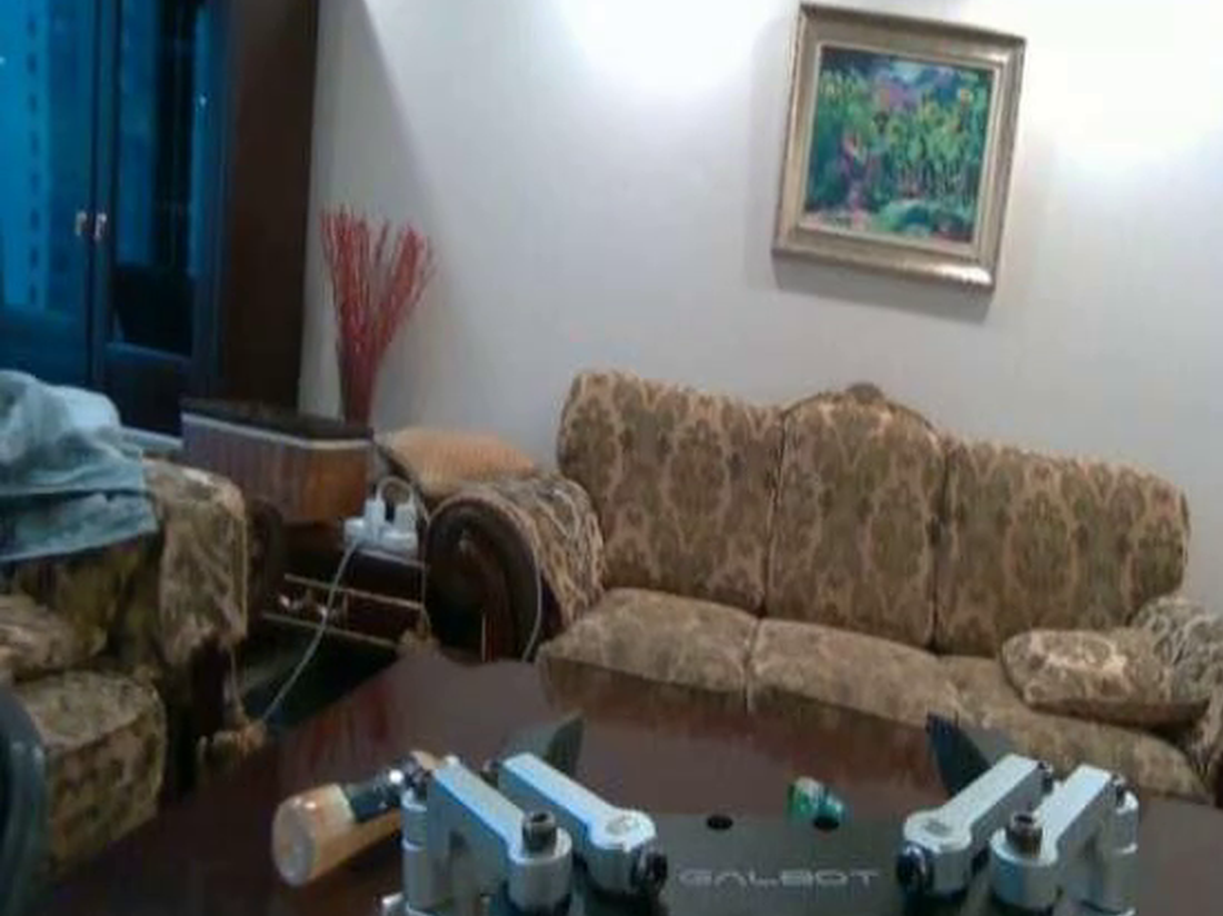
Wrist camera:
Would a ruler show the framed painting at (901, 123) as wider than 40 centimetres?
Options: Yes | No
Yes
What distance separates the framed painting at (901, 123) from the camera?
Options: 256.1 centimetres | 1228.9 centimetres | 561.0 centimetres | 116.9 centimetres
256.1 centimetres
